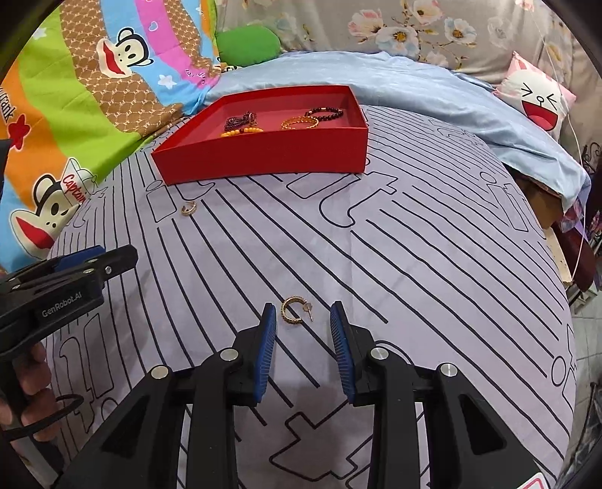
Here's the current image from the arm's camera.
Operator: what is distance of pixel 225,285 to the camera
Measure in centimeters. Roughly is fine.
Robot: 16 centimeters.
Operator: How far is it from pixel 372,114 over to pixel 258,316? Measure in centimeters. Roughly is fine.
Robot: 38 centimeters.
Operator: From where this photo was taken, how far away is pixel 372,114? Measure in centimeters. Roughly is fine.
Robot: 34 centimeters.
